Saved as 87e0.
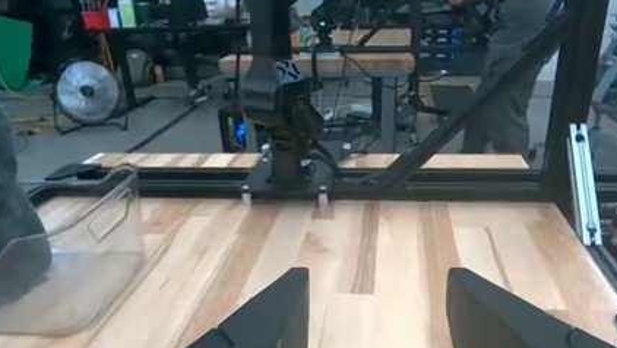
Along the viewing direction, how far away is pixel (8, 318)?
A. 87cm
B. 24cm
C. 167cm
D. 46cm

D. 46cm

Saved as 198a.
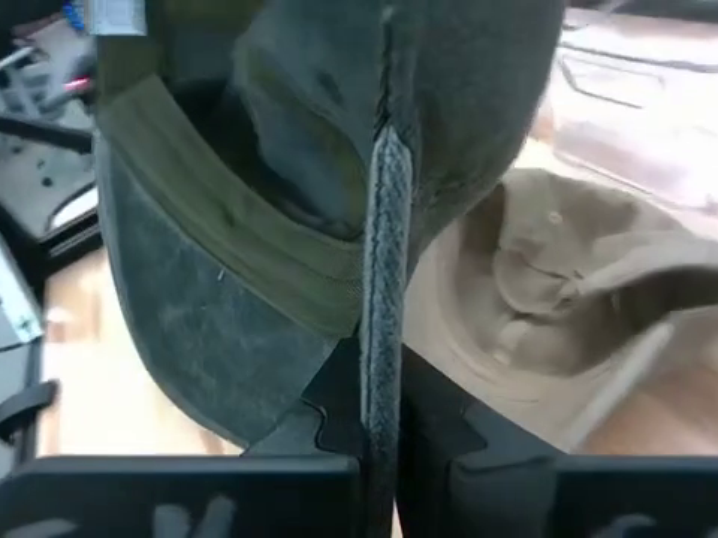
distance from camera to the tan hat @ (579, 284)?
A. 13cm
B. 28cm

B. 28cm

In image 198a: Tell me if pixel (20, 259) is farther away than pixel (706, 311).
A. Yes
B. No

A. Yes

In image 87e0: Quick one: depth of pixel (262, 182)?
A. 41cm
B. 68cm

B. 68cm

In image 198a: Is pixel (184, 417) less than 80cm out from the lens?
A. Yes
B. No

A. Yes

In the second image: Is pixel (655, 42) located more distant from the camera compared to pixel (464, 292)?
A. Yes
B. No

A. Yes

